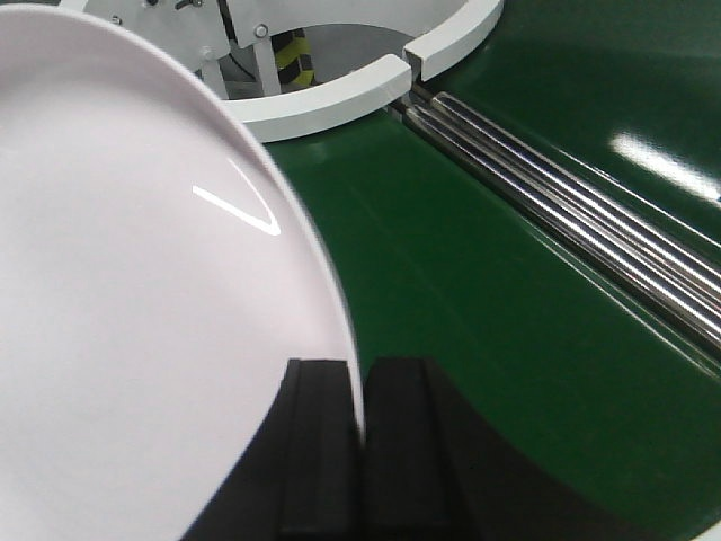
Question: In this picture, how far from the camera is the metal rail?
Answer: About 0.491 m

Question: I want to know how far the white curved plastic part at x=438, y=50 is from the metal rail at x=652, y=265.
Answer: About 0.339 m

